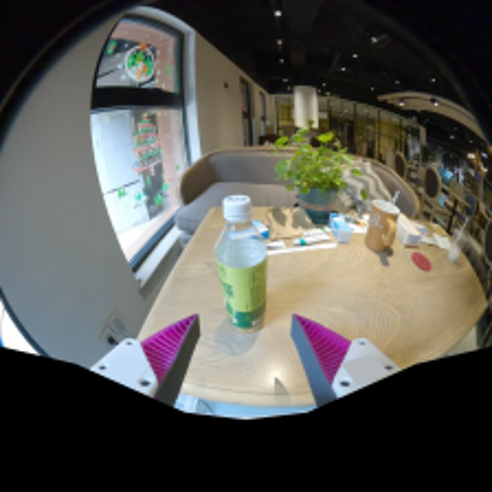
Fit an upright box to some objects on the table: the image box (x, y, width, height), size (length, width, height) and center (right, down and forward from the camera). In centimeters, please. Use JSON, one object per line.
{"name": "plastic bottle", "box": [215, 195, 53, 137], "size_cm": [5.8, 4.3, 21.2], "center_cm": [-0.5, 4.8, 25.4]}

